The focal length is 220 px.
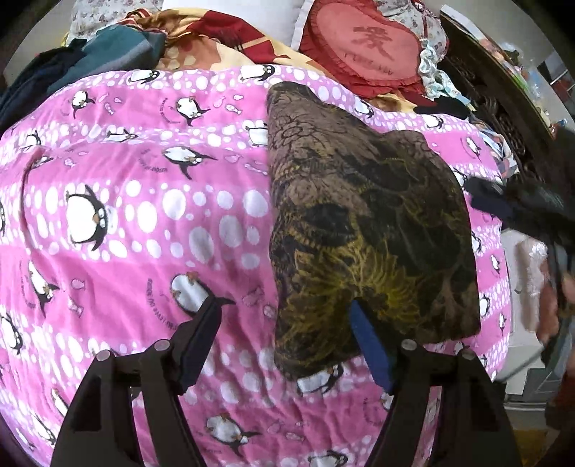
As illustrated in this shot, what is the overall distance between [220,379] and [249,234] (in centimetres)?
12.5

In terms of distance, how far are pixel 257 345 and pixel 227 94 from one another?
30.4 centimetres

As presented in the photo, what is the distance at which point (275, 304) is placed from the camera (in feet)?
0.587

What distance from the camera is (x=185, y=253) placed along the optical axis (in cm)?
14.5

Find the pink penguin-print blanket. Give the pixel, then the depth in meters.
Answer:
(144, 223), 0.135 meters

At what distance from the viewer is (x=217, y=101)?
0.244m

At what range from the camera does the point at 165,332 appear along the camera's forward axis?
0.150 m

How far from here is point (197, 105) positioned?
0.808 feet

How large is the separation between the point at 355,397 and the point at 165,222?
24.3 centimetres

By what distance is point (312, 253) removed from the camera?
0.119 meters

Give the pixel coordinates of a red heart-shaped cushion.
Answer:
(374, 47)

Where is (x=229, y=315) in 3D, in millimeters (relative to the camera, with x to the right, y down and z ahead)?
(-46, 61, 169)

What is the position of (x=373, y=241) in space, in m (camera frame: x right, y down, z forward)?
(0.052, 0.001, 0.124)

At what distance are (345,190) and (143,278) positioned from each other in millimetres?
162

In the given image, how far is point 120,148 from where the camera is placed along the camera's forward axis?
15.3cm

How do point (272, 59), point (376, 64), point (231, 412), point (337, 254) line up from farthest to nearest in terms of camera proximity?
point (376, 64) > point (272, 59) > point (231, 412) > point (337, 254)

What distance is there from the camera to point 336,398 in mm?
177

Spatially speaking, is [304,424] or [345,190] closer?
[345,190]

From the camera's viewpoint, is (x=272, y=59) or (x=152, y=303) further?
(x=272, y=59)
